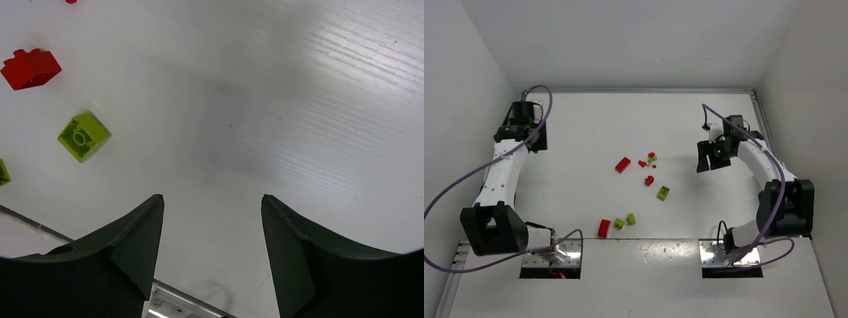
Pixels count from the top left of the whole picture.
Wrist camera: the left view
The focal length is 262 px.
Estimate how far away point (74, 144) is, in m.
0.26
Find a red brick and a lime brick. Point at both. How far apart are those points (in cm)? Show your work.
Red brick: at (30, 68), depth ≈ 21.6 cm
Lime brick: at (83, 136), depth ≈ 24.4 cm
Gap in the image plane ≈ 6.3 cm
Depth gap = 24.4 − 21.6 = 2.8 cm
Total distance = √(gap in the image plane² + depth gap²) = √(6.3² + 2.8²) = 6.9 cm
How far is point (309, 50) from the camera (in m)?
0.18
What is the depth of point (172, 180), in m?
0.27
